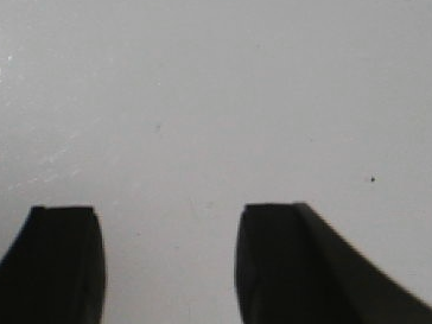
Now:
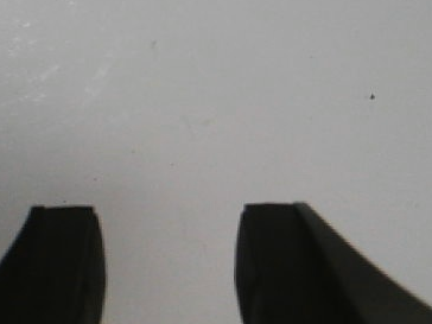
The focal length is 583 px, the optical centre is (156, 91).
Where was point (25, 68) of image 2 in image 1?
[36, 147]
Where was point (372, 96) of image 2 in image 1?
[379, 169]
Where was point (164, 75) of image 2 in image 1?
[172, 151]
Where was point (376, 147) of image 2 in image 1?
[387, 221]
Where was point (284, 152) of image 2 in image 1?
hidden
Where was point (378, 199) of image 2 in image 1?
hidden
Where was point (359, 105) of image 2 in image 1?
[366, 177]
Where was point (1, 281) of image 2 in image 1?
on the gripper
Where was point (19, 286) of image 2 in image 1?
on the gripper
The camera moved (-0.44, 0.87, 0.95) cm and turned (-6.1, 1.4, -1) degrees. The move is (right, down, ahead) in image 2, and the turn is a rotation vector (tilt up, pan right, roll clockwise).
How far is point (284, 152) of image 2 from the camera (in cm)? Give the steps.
In image 1: hidden, so can't triangulate
Depth ≈ 36.9 cm
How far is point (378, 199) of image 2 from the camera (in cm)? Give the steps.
In image 1: hidden, so can't triangulate
Depth ≈ 36.6 cm
